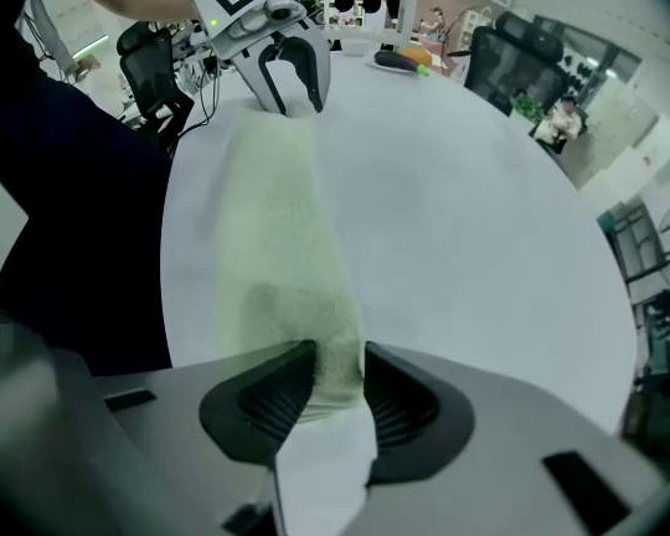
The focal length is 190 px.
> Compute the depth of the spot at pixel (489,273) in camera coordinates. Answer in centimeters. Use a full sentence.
The spot at pixel (489,273) lies at roughly 14.2 centimeters from the camera.
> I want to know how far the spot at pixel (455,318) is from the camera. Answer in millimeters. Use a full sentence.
In this image, the depth of the spot at pixel (455,318) is roughly 132 millimeters.
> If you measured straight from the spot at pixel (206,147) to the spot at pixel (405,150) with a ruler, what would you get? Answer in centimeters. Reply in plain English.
Straight-line distance, the spot at pixel (206,147) to the spot at pixel (405,150): 27.7 centimeters.
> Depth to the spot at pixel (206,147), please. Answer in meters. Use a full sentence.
Measured from the camera, the spot at pixel (206,147) is 0.209 meters away.
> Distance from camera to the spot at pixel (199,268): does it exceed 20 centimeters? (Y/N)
N
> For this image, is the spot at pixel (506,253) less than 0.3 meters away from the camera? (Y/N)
Y
